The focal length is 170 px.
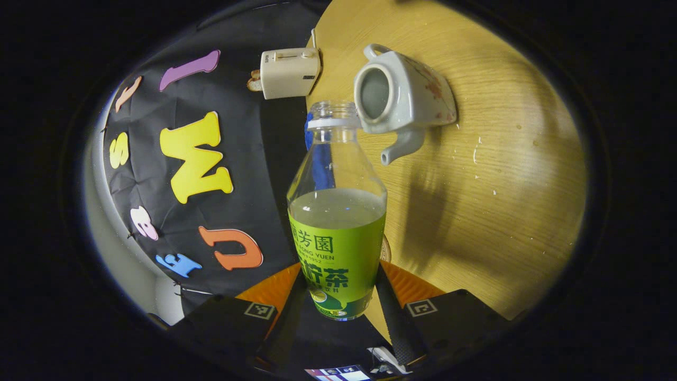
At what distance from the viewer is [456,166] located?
10.5 cm

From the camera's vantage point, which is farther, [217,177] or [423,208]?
[217,177]

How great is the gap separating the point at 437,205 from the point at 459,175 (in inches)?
1.60

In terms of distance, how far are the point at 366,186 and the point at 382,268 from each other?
0.08 metres

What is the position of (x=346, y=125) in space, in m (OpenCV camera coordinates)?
(0.005, -0.045, 0.090)

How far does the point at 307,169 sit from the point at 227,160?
20.49 inches

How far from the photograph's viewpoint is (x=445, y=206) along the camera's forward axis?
124 millimetres

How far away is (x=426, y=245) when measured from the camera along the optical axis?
15.4cm

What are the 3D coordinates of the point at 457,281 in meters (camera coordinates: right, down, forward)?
(0.112, 0.092, 0.108)

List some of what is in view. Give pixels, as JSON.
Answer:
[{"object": "wooden table", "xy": [502, 211]}, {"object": "white teapot", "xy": [401, 98]}, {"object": "clear water bottle", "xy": [337, 227]}, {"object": "round coaster", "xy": [385, 248]}]

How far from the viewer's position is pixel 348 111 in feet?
0.29

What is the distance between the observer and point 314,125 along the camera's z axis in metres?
0.09

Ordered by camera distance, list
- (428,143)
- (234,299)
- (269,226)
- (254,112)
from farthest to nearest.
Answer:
(269,226), (254,112), (428,143), (234,299)

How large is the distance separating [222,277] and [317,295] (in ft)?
2.71

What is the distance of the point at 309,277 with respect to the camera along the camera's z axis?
107 millimetres

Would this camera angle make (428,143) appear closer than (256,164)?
Yes

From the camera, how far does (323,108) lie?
8.7 cm

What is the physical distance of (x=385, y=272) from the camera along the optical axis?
115mm
